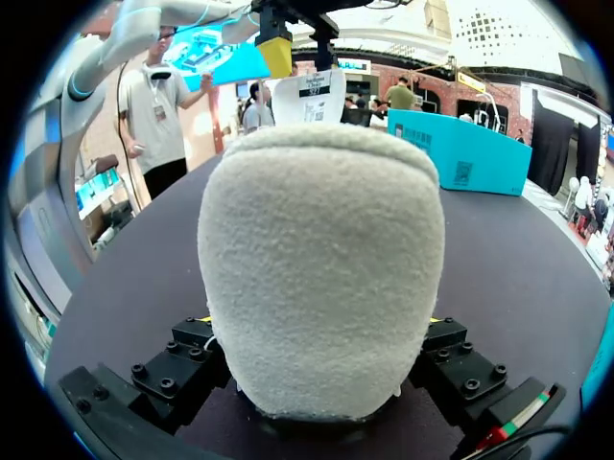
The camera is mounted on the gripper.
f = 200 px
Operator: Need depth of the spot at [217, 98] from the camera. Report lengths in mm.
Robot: Roughly 3241 millimeters.
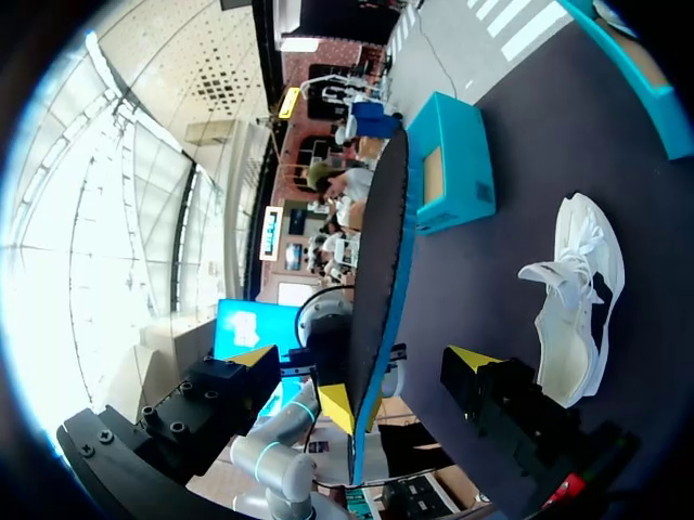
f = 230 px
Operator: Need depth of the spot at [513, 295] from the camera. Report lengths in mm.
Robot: Roughly 370 millimeters.
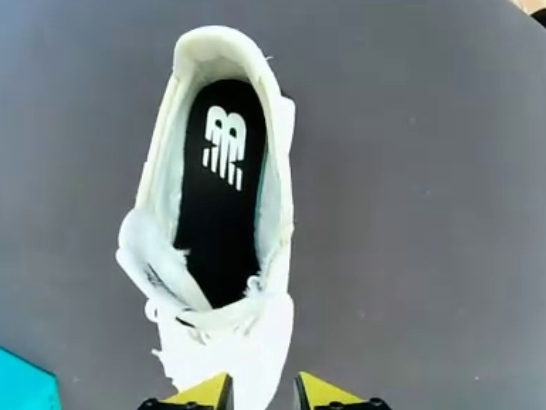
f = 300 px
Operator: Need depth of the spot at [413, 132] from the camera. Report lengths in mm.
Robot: Roughly 254 millimeters.
